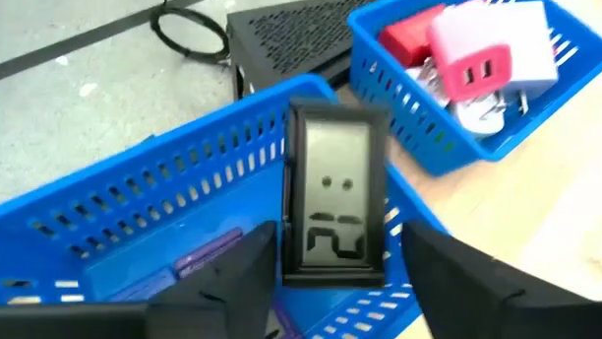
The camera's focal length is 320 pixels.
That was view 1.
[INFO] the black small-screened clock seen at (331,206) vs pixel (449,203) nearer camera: black small-screened clock seen at (331,206)
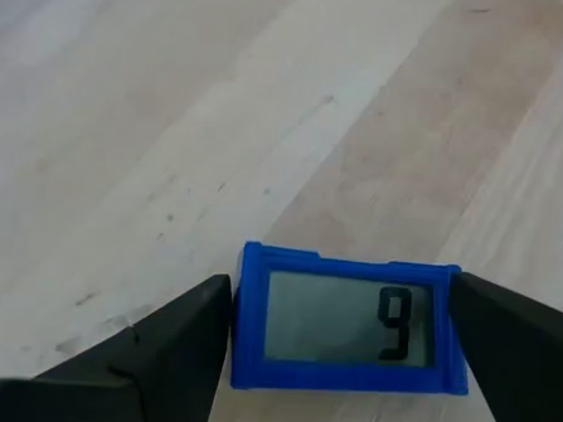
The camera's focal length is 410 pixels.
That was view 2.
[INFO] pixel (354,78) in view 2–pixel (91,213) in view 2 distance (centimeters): 9.7
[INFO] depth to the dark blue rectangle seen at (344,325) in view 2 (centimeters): 10.6
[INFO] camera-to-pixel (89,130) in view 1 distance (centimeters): 112.4
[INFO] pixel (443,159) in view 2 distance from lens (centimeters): 13.5
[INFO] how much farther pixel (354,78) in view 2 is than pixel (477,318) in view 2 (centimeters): 5.3
